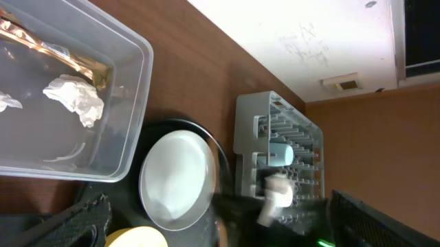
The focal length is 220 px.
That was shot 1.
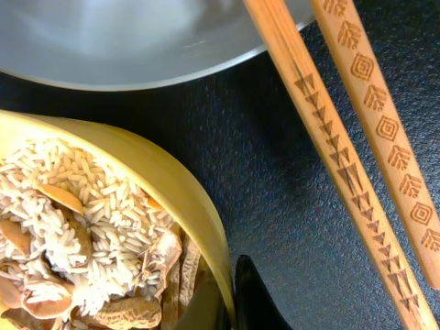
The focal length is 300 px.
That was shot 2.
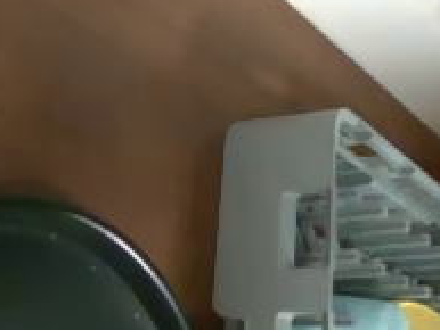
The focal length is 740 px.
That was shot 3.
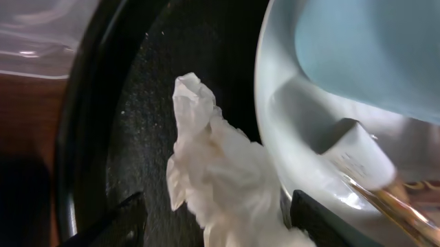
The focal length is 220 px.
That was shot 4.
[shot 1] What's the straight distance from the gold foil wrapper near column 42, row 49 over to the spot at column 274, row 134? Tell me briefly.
Roughly 24.5 inches.
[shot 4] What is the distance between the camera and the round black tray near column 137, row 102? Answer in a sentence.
The camera is 4.6 inches from the round black tray near column 137, row 102.
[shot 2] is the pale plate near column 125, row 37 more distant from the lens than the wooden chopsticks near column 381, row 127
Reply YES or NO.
YES.
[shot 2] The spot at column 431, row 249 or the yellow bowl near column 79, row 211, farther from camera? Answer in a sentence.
I'd go with the yellow bowl near column 79, row 211.
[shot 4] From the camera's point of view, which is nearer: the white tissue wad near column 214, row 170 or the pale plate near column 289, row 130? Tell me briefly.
Should be the white tissue wad.
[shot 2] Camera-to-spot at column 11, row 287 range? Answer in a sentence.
It's roughly 4.4 inches from the lens.
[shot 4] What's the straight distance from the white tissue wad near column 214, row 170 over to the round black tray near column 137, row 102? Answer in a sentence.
They're about 2.3 inches apart.
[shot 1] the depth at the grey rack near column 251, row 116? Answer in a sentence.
It's 23.5 inches away.
